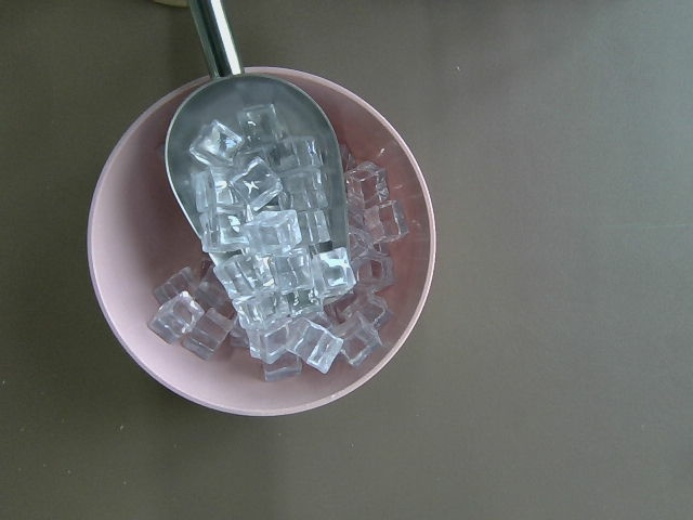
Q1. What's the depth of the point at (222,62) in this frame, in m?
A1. 0.263

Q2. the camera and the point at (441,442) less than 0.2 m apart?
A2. Nope.

